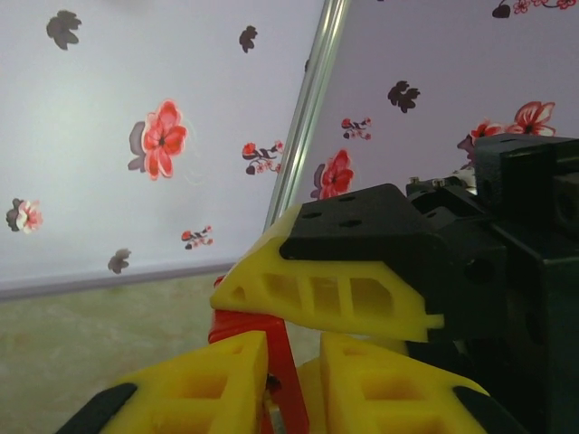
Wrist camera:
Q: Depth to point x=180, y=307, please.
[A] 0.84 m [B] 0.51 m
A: [B]
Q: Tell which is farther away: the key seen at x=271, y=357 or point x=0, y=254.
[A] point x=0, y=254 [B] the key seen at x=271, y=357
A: [A]
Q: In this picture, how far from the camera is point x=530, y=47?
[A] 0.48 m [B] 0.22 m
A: [A]
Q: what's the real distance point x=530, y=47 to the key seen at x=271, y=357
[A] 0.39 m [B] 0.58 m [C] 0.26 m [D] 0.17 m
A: [B]
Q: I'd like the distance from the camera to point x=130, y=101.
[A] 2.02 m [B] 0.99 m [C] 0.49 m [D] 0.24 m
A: [C]
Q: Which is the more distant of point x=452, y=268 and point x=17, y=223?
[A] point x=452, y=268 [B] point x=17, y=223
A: [B]
